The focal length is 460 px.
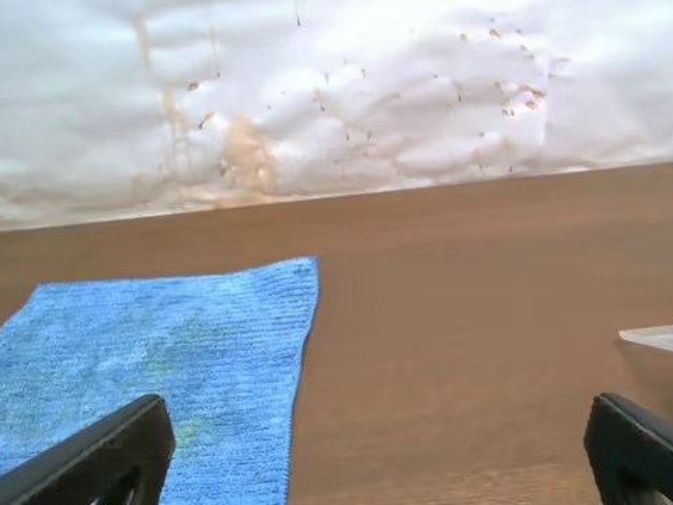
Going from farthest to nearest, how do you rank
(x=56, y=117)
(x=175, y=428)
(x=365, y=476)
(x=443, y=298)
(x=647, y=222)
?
(x=56, y=117) > (x=647, y=222) > (x=443, y=298) > (x=175, y=428) > (x=365, y=476)

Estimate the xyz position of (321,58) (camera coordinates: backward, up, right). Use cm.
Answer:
(-54.1, 23.0, -1.6)

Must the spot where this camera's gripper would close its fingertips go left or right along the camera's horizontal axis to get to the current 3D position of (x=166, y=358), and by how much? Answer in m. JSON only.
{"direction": "left", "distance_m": 0.141}

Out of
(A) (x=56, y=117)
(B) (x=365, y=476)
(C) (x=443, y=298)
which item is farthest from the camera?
(A) (x=56, y=117)

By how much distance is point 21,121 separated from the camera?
0.586 meters

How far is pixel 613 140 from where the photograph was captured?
0.576 m

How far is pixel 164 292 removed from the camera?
45.2 centimetres

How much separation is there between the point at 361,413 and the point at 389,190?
1.207 feet

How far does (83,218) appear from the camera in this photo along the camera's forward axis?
25.36 inches

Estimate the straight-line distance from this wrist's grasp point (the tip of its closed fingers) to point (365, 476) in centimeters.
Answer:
18.9

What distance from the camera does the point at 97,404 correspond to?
1.098 feet

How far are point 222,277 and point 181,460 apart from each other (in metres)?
0.210

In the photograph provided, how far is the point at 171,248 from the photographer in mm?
540

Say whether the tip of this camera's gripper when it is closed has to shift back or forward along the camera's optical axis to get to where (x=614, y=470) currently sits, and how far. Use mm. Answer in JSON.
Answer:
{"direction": "back", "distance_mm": 19}

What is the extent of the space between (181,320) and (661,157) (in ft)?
2.073

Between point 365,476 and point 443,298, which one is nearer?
point 365,476

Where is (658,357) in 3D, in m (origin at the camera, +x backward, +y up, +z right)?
(-0.304, -0.074, 0.228)

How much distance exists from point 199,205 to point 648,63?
0.603 m

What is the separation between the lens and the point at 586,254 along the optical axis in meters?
0.422

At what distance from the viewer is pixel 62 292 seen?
18.72 inches

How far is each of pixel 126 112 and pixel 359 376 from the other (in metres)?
0.453

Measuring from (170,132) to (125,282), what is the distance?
21.1 cm

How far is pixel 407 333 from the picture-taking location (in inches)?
14.25

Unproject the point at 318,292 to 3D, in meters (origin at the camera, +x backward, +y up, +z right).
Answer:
(-0.425, -0.037, -0.015)

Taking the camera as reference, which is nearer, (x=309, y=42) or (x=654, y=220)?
(x=654, y=220)

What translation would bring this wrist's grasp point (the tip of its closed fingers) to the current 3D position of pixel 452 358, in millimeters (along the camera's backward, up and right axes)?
(-234, -42, 79)

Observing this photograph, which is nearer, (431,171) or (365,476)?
(365,476)
